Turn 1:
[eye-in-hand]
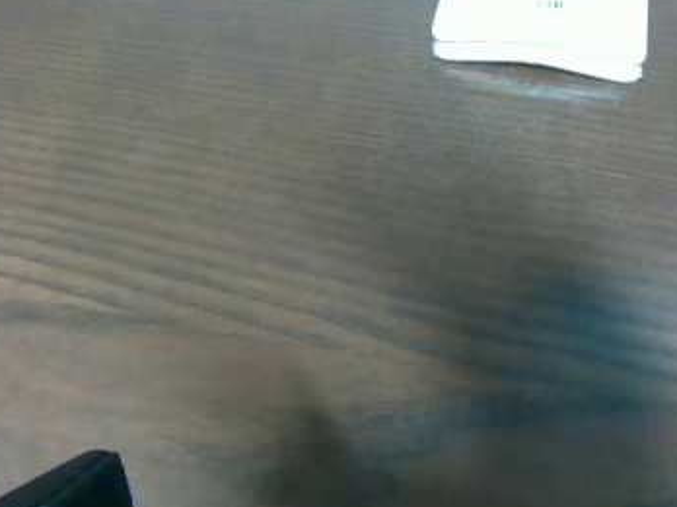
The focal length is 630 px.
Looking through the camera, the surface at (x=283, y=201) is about 22.0 cm away.
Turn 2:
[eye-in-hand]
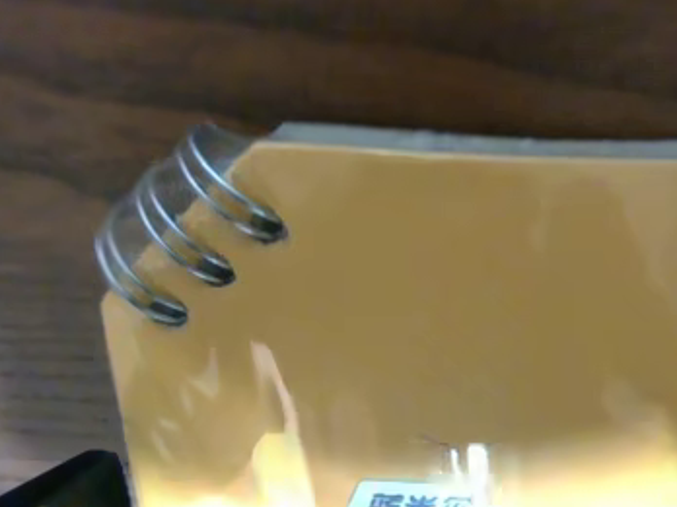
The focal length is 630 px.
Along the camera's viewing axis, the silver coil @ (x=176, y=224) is 7.6 cm out.
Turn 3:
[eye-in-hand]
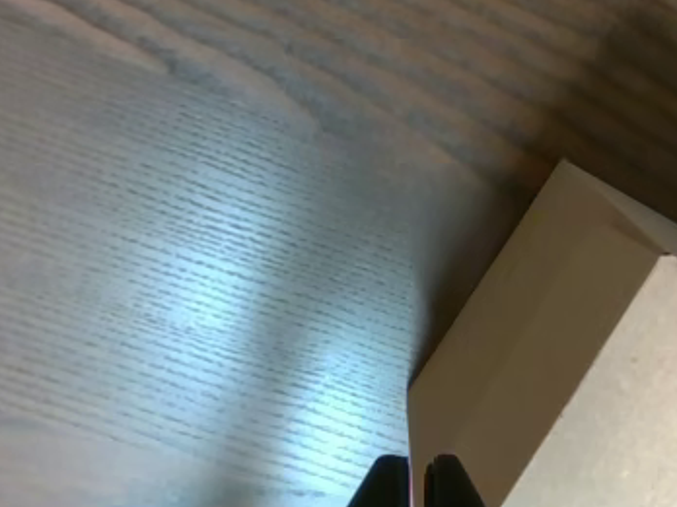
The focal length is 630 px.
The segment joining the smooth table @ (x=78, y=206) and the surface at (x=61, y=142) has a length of 2.6 cm.
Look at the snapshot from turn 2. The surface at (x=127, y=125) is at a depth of 8.6 cm.
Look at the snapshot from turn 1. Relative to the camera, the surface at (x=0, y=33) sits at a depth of 28.0 cm.
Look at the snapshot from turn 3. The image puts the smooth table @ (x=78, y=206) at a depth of 27.0 cm.
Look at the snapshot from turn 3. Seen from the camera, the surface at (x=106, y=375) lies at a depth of 30.3 cm.
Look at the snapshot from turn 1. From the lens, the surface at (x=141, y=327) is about 20.4 cm away.
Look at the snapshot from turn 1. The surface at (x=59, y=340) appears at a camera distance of 20.6 cm.
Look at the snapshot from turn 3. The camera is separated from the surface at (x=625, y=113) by 24.5 cm.
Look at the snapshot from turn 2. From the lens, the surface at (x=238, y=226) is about 7.5 cm away.
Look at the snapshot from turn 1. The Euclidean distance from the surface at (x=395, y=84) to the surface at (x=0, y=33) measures 16.8 cm.
